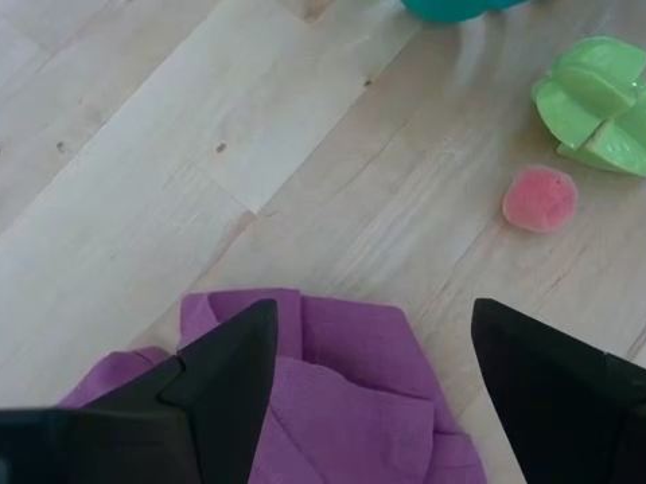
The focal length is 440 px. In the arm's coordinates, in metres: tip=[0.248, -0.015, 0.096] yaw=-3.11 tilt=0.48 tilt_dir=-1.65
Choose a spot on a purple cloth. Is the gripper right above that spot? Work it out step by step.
Purple cloth: at (308, 390)
Spot straight below the gripper: (352, 314)
Gap right in the picture: about -0.019 m
Gap up in the picture: about -0.025 m
Picture right, in the arm's axes = (cos(yaw), sin(yaw)) = (cos(-3.11), sin(-3.11)) = (-1.000, -0.032)
Picture up, in the arm's axes = (-sin(yaw), cos(yaw)) = (0.032, -1.000)
Move = gap right * picture right + gap up * picture up = -0.019 * (-1.000, -0.032) + (-0.025) * (0.032, -1.000) = (0.018, 0.026) m
Goal = tip + move = (0.248, -0.015) + (0.018, 0.026) = (0.266, 0.011) m
Distance to move = sqrt(0.018^2 + 0.026^2) = 0.032 m
Lined up (within 0.02 m)? 0.032 >= 0.02, so no
